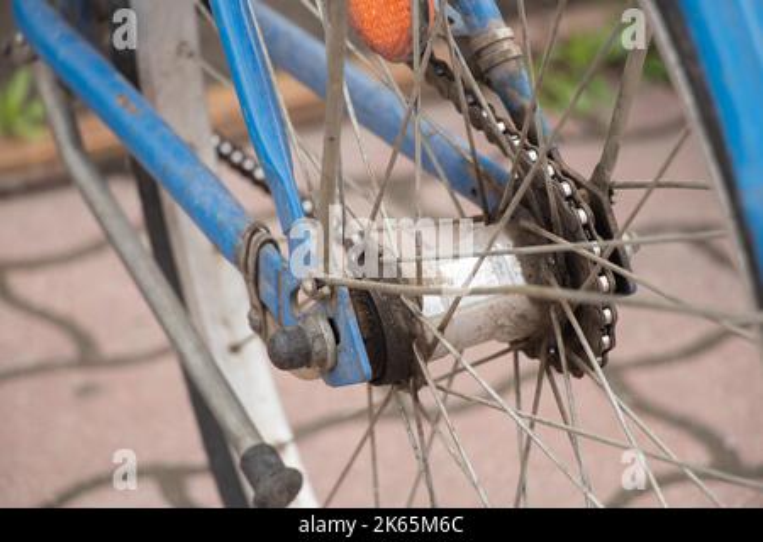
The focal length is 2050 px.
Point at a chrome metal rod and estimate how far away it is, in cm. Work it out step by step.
Position in the image: (165, 305)
Edges: (36, 68), (284, 505)
Size in the image = √((284 - 36)² + (505 - 68)²) = 502 px
True size ≈ 21.5 cm
Distance from the camera = focal length · true size / size in the image = 2050 · 21.5 / 502 = 87.8 cm
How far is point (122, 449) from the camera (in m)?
1.100
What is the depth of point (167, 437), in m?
1.115
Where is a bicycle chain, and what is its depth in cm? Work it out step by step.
Position in the image: (534, 205)
Edges: (216, 134), (619, 280)
Size in the image = √((619 - 216)² + (280 - 134)²) = 429 px
True size ≈ 16.1 cm
Distance from the camera = focal length · true size / size in the image = 2050 · 16.1 / 429 = 76.9 cm
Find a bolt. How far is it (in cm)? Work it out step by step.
Position in the image: (290, 349)
Edges: (290, 327), (290, 370)
Size in the image = 370 - 327 = 43 px
True size ≈ 1.6 cm
Distance from the camera = focal length · true size / size in the image = 2050 · 1.6 / 43 = 76.3 cm
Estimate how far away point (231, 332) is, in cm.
97.5
